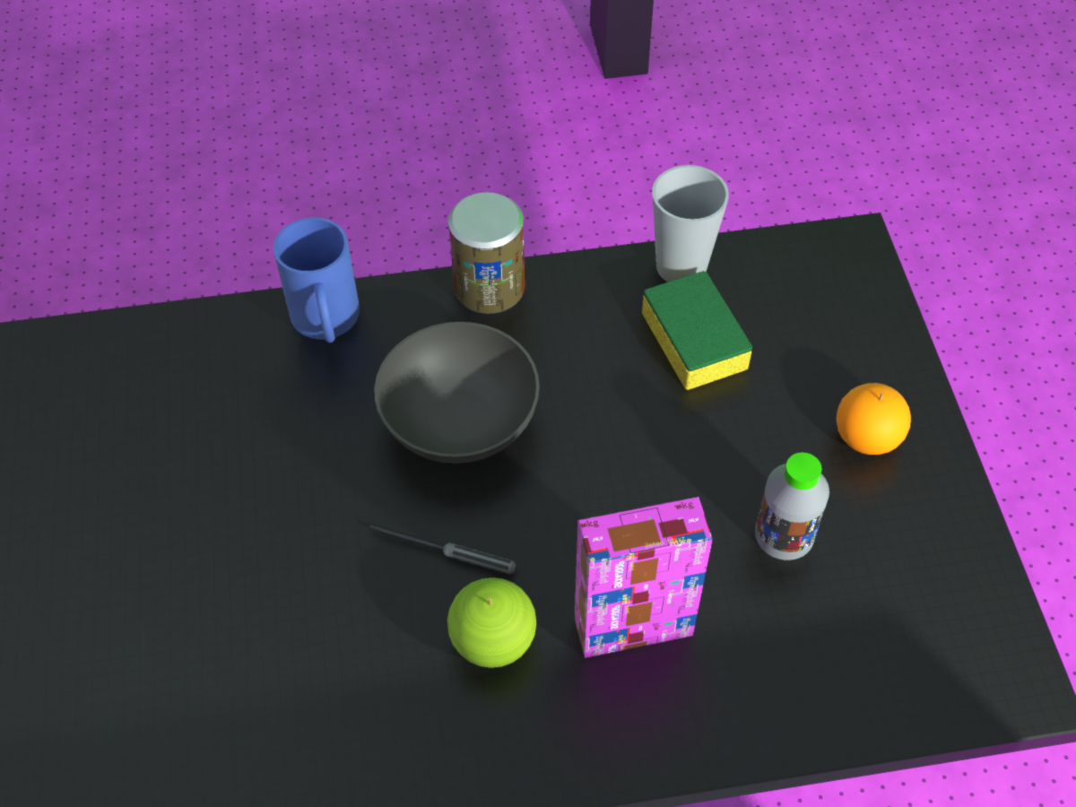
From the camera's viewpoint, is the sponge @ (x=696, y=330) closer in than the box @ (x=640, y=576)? No.
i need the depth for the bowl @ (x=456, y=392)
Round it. 4 feet.
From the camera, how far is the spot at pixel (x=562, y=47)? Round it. 9 feet.
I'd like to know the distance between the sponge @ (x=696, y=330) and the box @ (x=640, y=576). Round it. 1 foot.
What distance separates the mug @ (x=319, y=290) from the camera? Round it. 4 feet.
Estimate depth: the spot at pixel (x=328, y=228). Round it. 4 feet.
